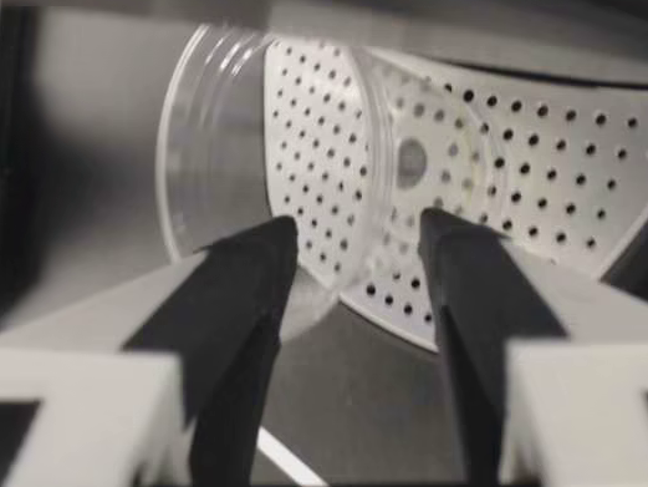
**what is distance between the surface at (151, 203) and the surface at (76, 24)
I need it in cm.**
14.9 cm

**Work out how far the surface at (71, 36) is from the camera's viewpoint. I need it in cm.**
51.1 cm

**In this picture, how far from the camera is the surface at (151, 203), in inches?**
17.3 in

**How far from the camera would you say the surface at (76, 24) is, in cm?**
50.5 cm

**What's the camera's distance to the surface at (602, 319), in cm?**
7.0 cm

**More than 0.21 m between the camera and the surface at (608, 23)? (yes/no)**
no

